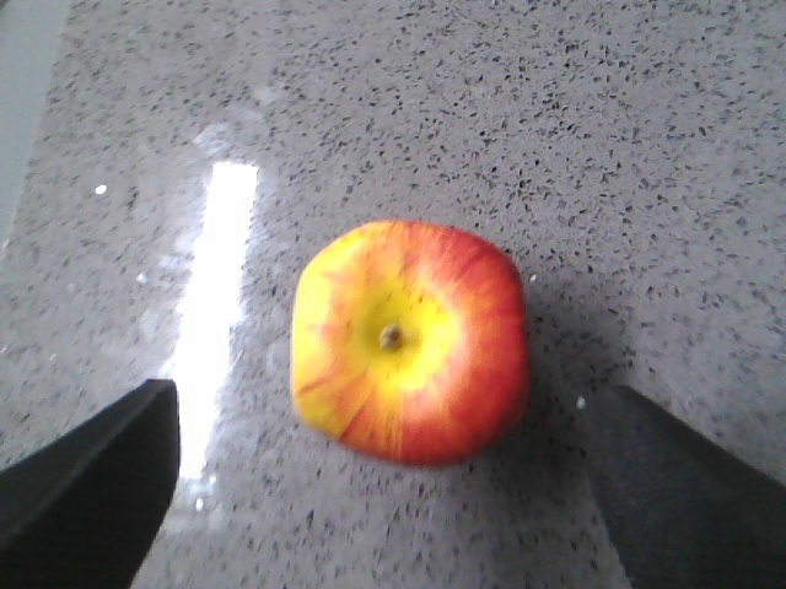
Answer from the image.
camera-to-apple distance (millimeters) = 152
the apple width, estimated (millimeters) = 59
